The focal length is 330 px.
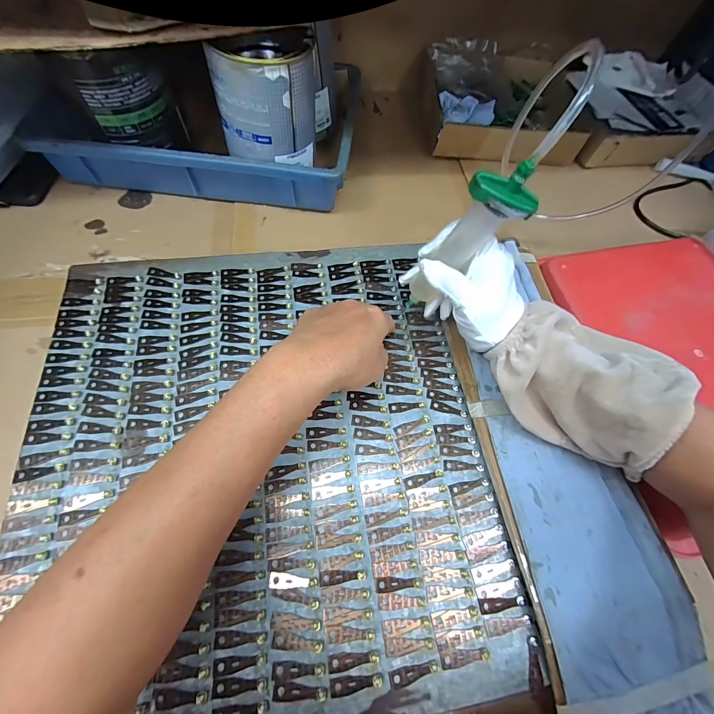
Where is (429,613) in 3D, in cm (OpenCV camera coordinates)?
(5.3, 18.7, 23.8)

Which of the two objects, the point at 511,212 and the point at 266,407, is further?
the point at 511,212

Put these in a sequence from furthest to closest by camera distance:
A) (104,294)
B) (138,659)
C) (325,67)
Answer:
(325,67) → (104,294) → (138,659)

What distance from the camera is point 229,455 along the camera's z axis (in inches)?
6.58

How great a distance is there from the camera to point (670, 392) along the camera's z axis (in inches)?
8.99

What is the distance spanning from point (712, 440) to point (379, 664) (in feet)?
0.878

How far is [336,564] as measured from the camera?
0.247m

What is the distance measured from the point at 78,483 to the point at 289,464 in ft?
0.534

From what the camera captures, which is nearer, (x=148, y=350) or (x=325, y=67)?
(x=148, y=350)

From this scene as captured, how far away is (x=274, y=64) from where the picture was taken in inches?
11.70

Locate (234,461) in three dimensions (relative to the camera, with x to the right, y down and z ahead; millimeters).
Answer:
(-63, 54, 167)

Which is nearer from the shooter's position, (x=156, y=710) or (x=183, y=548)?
(x=183, y=548)

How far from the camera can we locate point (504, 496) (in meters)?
0.268

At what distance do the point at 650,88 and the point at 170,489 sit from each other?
81.4 centimetres

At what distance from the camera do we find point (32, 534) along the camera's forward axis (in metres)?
0.239

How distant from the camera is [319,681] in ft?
0.710

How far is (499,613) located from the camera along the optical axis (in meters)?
0.242

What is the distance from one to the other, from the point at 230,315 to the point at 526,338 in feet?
0.902

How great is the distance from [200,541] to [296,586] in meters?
0.119

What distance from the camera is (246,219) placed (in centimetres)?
41.5

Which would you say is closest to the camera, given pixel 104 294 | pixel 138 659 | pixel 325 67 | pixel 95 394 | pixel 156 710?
pixel 138 659

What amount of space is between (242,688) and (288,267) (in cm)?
34.6

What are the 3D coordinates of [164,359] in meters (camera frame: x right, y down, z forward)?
(-0.178, 0.003, 0.303)
